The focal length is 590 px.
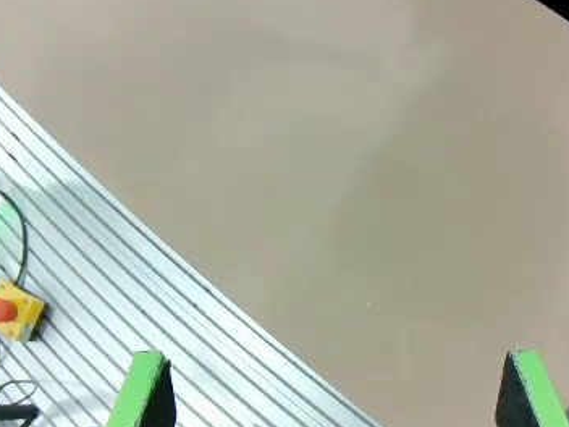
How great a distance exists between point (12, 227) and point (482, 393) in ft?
2.587

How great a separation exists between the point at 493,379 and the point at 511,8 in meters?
0.513

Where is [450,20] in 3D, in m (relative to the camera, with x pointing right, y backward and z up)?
(0.231, -0.771, 0.272)

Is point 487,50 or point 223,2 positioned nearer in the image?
point 487,50

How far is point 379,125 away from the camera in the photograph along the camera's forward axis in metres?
0.745

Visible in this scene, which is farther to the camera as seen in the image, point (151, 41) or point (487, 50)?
point (151, 41)

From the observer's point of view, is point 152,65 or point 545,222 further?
point 152,65

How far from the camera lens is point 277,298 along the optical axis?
0.706 m

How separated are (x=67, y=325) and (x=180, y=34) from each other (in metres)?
0.485

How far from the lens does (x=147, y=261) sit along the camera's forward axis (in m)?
0.891

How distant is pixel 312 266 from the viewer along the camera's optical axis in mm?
710

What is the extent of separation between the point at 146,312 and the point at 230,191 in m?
0.257

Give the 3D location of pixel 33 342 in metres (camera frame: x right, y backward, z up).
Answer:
(-0.414, -0.888, -0.210)

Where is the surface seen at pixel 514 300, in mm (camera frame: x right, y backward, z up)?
(276, -662, -105)

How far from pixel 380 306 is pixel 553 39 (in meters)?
0.449

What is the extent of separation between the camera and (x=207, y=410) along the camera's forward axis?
819 mm

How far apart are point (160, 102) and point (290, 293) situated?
32.4 centimetres

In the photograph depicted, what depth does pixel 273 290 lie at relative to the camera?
70.9cm

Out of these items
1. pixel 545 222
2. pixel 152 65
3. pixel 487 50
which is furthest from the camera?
pixel 152 65

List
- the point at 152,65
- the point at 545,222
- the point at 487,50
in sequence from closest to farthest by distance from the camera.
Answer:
the point at 545,222 → the point at 487,50 → the point at 152,65

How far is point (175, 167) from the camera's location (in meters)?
0.771

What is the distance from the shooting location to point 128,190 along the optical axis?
2.535 ft

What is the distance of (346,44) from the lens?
0.782m
